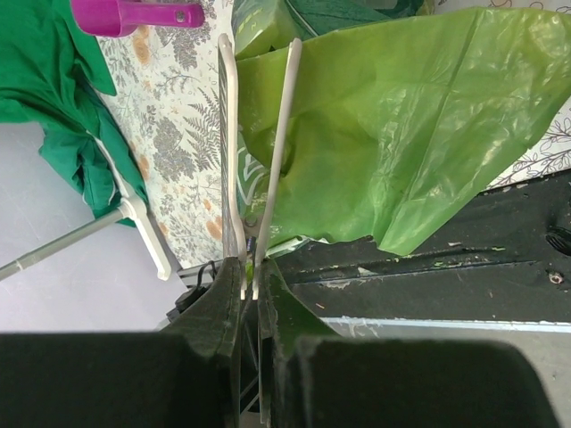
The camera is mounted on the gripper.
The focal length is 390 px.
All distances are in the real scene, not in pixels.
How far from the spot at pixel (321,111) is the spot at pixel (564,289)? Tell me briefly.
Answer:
Best guess: 26.7cm.
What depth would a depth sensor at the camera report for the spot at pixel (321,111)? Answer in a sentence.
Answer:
That's 13.3cm.
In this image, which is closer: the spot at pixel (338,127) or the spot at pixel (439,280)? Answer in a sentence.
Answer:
The spot at pixel (338,127) is closest.
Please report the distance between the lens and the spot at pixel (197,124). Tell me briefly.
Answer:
52.8cm, roughly.
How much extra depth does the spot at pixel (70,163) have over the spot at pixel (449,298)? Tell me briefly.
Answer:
by 34.1cm
